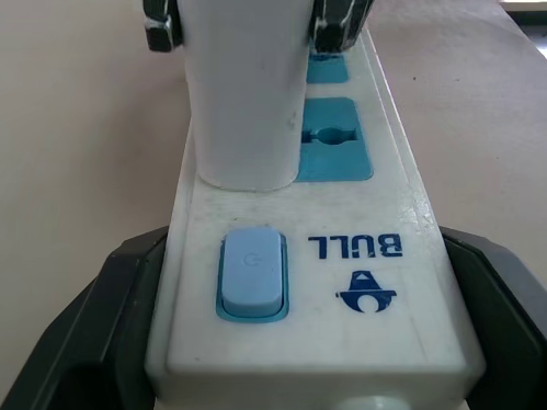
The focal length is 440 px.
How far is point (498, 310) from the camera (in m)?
0.071
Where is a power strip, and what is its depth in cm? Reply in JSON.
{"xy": [343, 272], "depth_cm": 8.4}
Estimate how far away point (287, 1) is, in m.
0.064
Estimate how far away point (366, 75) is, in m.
0.132
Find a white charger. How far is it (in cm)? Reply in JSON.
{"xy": [246, 73], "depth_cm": 7.3}
